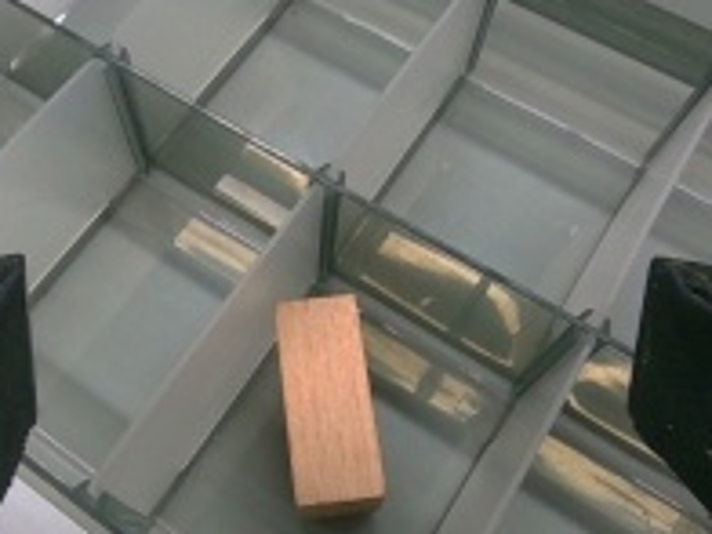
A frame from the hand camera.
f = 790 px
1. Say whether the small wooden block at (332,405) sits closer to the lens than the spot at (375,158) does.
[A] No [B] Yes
[B] Yes
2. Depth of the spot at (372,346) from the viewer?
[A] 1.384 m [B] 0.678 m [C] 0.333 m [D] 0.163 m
[D] 0.163 m
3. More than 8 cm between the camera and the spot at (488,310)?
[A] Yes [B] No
[A] Yes
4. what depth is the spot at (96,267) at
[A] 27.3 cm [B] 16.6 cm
[B] 16.6 cm
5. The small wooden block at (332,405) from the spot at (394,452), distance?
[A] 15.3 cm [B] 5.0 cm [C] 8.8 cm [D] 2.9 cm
[D] 2.9 cm
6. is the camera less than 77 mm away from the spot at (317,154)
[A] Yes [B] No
[B] No
